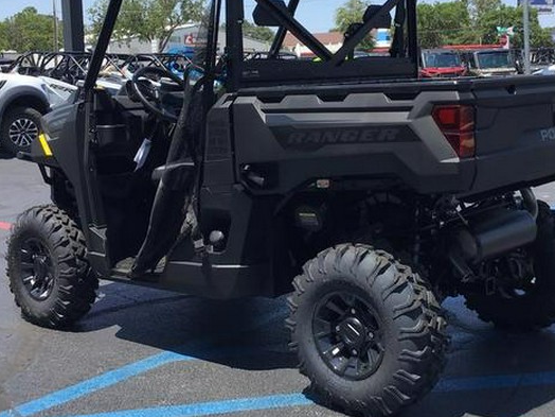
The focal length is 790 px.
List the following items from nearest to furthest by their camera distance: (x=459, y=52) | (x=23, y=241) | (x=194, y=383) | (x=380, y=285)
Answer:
(x=380, y=285) < (x=194, y=383) < (x=23, y=241) < (x=459, y=52)

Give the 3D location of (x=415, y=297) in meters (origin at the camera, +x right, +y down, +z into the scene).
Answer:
(0.61, 0.39, 3.50)

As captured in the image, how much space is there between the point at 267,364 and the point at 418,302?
133 centimetres

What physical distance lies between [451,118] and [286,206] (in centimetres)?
109

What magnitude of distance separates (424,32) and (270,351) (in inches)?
2727

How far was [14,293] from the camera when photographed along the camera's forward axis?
534 cm

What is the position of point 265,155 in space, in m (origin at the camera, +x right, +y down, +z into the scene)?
(-0.06, -0.25, 3.72)

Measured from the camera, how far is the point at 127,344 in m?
4.97

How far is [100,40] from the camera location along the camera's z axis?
453cm

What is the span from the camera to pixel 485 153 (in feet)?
11.1

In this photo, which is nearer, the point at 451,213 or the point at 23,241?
the point at 451,213

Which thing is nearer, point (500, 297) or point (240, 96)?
point (240, 96)

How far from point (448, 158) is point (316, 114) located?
659 mm

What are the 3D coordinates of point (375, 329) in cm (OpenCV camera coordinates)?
(45, 55, 368)

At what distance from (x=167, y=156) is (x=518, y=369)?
7.36 feet

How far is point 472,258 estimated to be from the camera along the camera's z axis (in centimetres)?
378

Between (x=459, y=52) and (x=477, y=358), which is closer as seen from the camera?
(x=477, y=358)

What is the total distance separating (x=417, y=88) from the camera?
3.39 m

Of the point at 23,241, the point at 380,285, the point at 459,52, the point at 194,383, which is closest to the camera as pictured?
the point at 380,285

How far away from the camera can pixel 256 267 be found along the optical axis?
4.04 m

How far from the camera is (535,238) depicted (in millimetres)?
4271

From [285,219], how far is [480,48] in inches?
983

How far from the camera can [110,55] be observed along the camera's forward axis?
535cm
